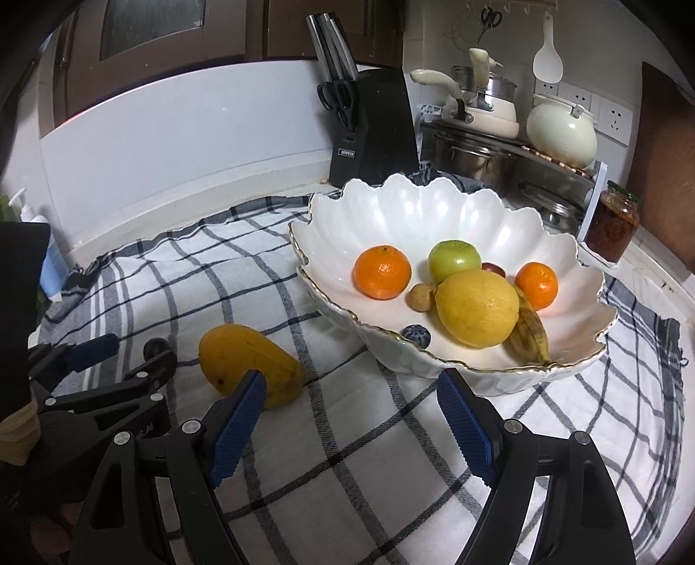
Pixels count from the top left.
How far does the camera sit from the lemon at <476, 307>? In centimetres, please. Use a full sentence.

Seen from the camera, the lemon at <476, 307> lies at a depth of 16 centimetres.

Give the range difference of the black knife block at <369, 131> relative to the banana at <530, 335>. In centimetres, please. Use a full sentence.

The additional distance from the camera to the black knife block at <369, 131>, beyond the banana at <530, 335>, is 21 centimetres.

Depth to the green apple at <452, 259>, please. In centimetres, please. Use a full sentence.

In this image, the depth of the green apple at <452, 259> is roughly 21 centimetres.

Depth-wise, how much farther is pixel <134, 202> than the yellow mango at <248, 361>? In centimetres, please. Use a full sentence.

Along the optical axis, pixel <134, 202> is offset behind the yellow mango at <248, 361> by 15 centimetres.

